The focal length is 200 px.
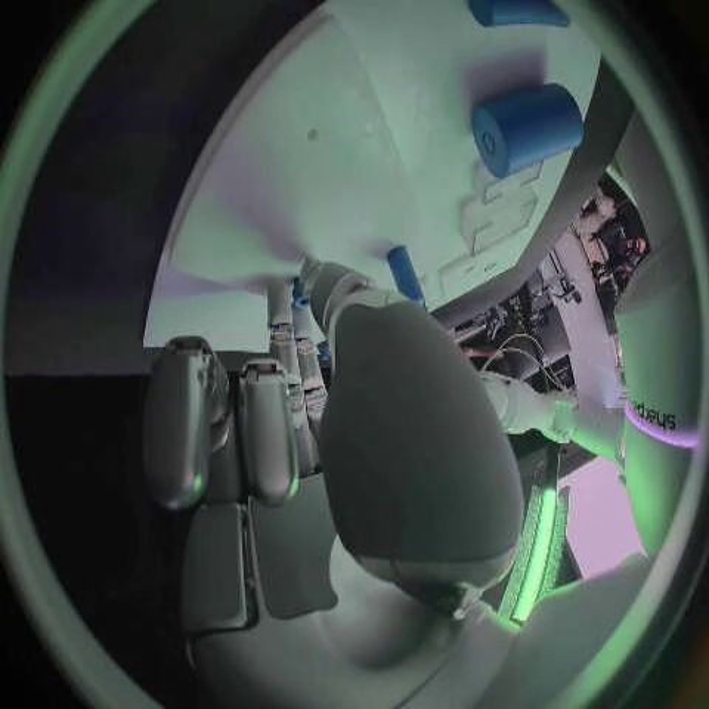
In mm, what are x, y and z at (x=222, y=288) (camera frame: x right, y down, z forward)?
(-83, -35, 112)

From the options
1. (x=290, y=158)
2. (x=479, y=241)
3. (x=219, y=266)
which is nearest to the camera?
(x=290, y=158)

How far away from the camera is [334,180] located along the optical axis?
0.272 ft

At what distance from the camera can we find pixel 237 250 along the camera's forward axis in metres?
0.09

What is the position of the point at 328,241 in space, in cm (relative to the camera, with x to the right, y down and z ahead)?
(-1.3, -5.7, 11.7)

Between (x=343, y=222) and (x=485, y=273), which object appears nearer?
(x=343, y=222)

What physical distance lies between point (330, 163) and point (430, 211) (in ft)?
0.28

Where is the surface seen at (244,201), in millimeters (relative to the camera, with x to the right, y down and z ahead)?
(-47, -55, 72)

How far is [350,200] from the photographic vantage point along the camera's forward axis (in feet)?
0.31

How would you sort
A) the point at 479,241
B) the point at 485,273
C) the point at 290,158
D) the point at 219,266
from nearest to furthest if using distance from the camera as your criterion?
the point at 290,158, the point at 219,266, the point at 479,241, the point at 485,273

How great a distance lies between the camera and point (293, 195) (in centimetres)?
8.1

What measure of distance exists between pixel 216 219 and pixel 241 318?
9.3 centimetres

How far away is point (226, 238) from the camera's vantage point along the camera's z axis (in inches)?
3.26

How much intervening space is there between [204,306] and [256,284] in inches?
1.65

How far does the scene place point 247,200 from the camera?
7.2 cm

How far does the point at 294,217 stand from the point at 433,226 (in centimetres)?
11.1

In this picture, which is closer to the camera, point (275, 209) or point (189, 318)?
point (275, 209)

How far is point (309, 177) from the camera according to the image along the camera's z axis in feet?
0.25

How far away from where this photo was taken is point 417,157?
3.29 inches

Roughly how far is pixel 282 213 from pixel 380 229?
66mm

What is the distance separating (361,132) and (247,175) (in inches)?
2.01

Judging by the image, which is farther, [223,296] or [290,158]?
[223,296]

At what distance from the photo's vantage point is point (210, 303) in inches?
4.67
